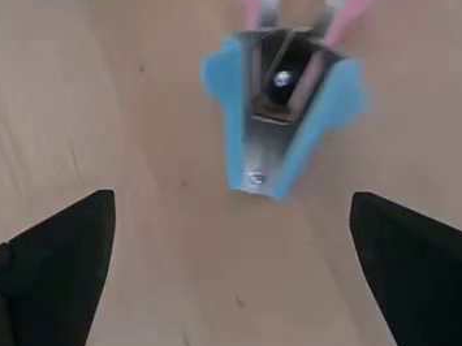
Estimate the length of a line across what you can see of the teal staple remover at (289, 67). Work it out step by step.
Real span: about 4.9 cm
Endpoints: (206, 59), (362, 75)
Span in pixels = sqrt((362 - 206)^2 + (75 - 59)^2) = 157 px
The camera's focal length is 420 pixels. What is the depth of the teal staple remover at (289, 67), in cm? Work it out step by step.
Depth = focal length * real span / span in pixels = 420 * 4.9 / 157 = 13.1 cm
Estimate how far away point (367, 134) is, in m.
0.148
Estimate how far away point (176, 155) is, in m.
0.159
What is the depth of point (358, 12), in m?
0.149
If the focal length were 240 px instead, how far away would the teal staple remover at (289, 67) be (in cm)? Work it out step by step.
Depth = focal length * real span / span in pixels = 240 * 4.9 / 157 = 7.5 cm
